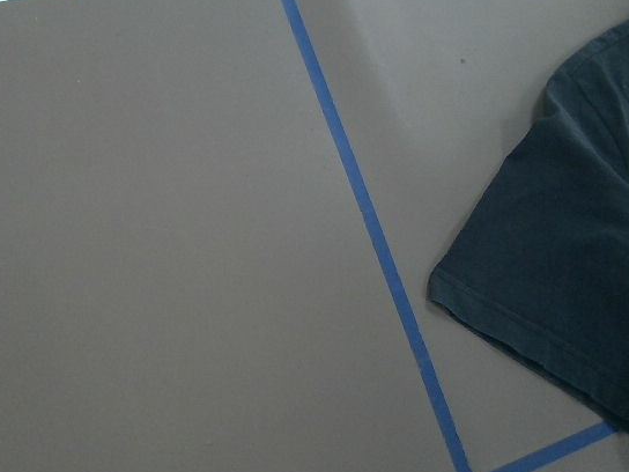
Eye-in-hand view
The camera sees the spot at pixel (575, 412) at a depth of 362 mm.
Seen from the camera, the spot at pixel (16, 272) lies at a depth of 319 mm.
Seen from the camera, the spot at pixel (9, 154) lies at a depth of 338 mm.
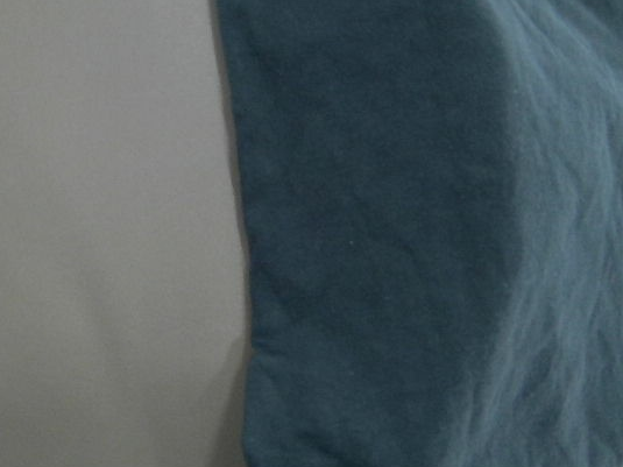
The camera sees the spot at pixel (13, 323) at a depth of 149 mm.
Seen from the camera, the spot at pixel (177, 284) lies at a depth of 167 mm.
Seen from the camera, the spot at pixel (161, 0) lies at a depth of 175 mm.
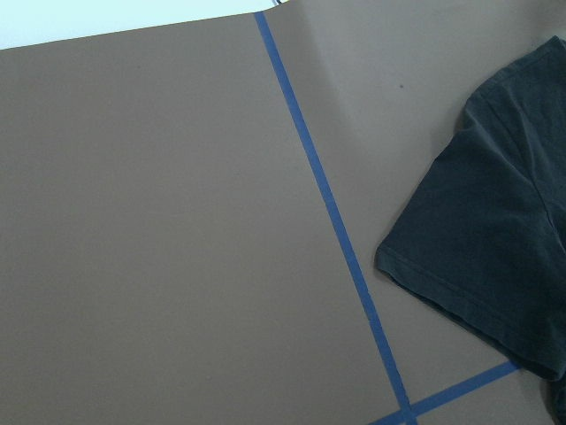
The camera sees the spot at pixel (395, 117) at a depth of 416 mm.
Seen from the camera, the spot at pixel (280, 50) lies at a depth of 413 mm.
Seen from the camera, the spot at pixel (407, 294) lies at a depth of 364 mm.
